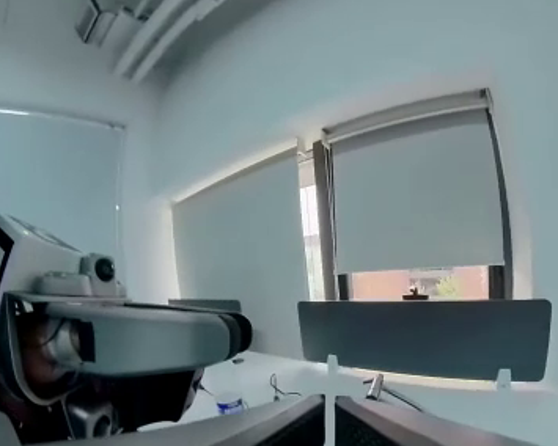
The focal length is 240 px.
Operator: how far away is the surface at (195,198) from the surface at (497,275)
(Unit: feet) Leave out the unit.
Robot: 6.0
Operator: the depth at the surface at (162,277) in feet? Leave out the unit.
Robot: 6.1
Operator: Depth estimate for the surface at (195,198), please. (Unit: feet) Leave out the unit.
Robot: 5.8
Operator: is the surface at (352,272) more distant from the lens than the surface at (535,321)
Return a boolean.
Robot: True
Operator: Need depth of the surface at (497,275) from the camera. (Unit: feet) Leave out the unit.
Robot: 2.1
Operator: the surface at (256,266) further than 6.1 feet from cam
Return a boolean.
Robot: False
